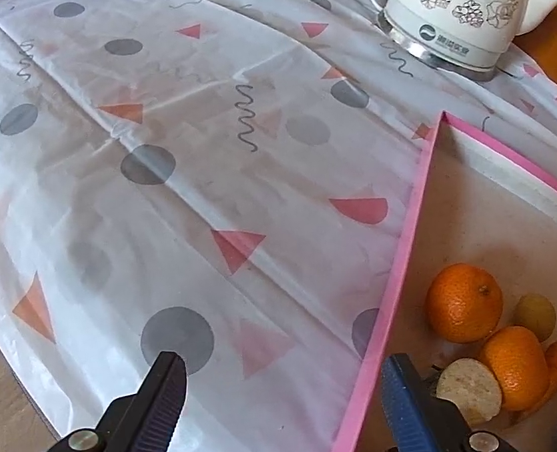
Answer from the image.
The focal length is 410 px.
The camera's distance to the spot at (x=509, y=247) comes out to 24.4 cm.
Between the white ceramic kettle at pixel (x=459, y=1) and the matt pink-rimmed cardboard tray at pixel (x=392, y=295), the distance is 33.1 cm.
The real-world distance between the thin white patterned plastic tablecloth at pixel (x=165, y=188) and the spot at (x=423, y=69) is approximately 28.4 cm.
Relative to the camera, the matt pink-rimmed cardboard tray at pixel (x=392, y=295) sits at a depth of 17.0 cm.
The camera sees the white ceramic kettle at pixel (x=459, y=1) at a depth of 33.6 cm.
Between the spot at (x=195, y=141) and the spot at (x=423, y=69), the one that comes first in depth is the spot at (x=195, y=141).
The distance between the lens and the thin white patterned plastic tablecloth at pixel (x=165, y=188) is 20.8 cm.
